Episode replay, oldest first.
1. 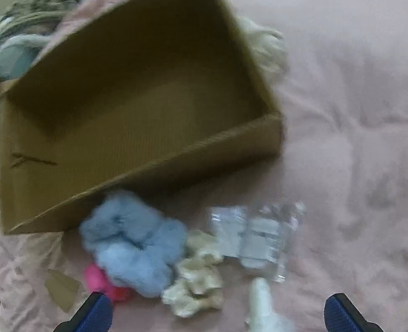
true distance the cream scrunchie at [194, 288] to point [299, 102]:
0.215 metres
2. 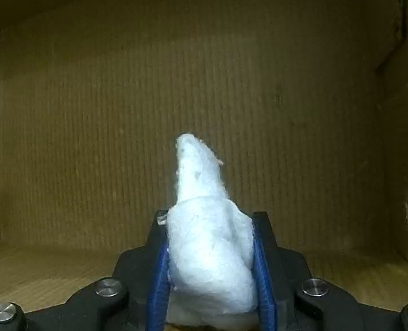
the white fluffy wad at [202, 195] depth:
0.115 metres
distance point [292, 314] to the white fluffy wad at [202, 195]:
0.052 metres
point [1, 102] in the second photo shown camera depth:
0.244 metres
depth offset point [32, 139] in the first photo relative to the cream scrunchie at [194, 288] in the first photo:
0.138 metres
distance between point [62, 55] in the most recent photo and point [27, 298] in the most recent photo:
0.167 metres
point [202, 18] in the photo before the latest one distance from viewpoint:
0.266 metres
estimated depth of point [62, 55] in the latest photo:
0.225 metres
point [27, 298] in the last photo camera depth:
0.134 metres
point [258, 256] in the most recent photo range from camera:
0.097 metres
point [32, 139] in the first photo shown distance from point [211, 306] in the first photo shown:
0.309 metres
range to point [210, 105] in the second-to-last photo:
0.277 metres
